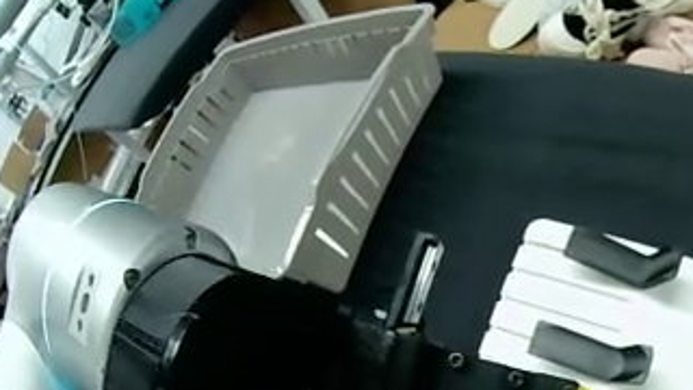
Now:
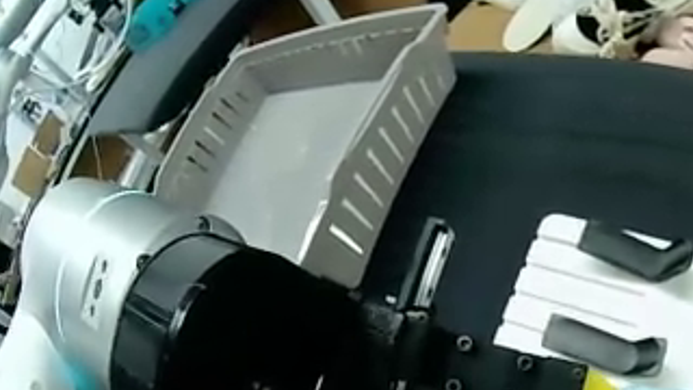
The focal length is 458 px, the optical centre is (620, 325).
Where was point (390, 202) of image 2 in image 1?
[376, 205]
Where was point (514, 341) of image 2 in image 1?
[502, 350]
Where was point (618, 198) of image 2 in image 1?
[603, 202]
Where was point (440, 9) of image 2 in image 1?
[427, 9]
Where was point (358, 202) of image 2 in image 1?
[344, 206]
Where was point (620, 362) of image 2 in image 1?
[606, 369]
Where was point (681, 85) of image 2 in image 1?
[665, 88]
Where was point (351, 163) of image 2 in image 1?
[337, 167]
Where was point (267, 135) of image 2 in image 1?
[252, 135]
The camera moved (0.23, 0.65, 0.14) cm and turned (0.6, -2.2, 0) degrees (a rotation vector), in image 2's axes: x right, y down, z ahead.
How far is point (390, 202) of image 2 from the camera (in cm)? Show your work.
Same point in image 1: (376, 205)
Lens distortion: too large to triangulate
Estimated depth: about 32.0 cm
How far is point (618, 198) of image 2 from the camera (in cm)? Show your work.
Same point in image 1: (603, 202)
Lens distortion: small
With the camera's turn undone = (603, 202) rotated by (-0.6, 2.2, 0) degrees = (621, 207)
Disparity in y = 207 - 198 = 9 px, too small to triangulate
Estimated depth: about 30.5 cm
